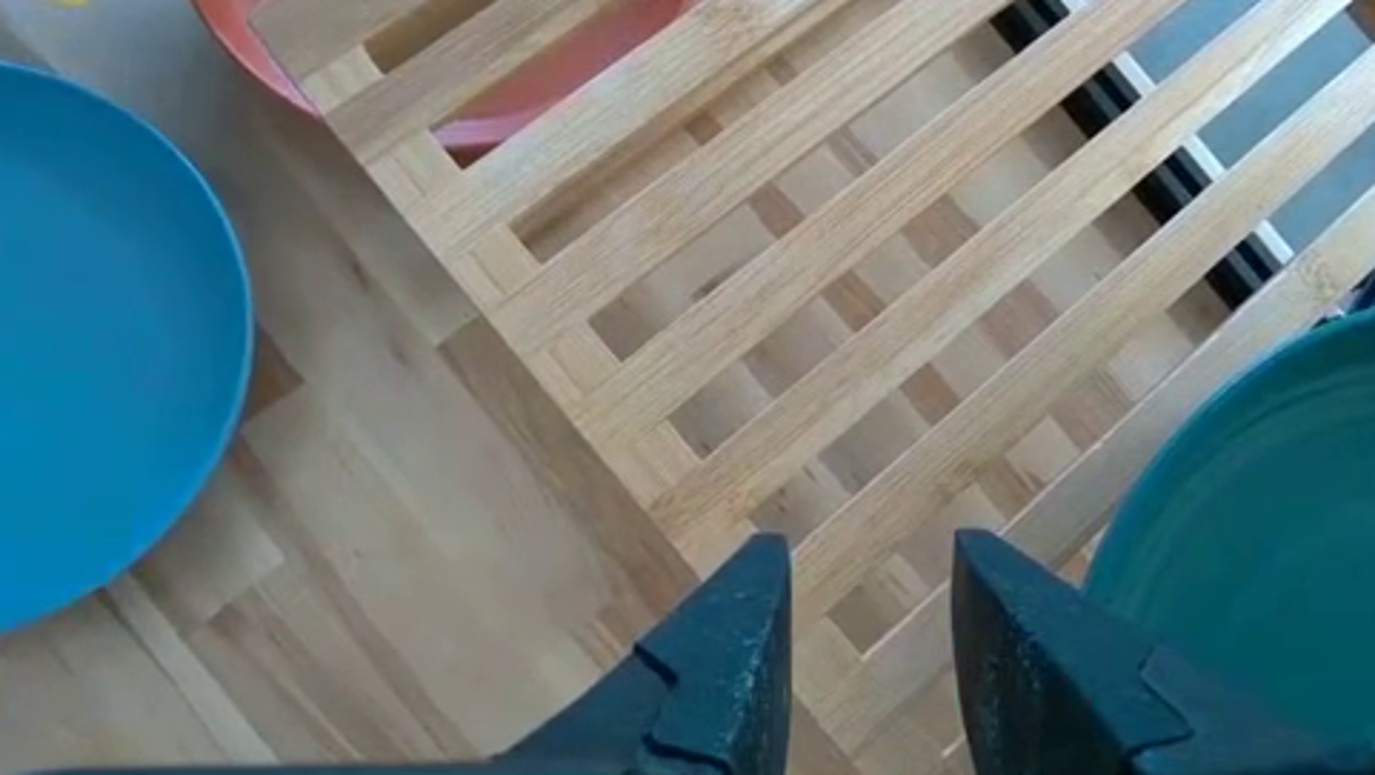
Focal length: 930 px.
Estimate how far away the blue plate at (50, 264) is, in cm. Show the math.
Physical size ≈ 18.4 cm
Edge pixels: (54, 78), (54, 610)
Size in pixels = 610 - 78 = 532 px
Depth = focal length × physical size / size in pixels = 930 × 18.4 / 532 = 32.2 cm
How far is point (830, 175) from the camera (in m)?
0.391
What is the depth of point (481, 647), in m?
0.345
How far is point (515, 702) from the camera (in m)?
0.345
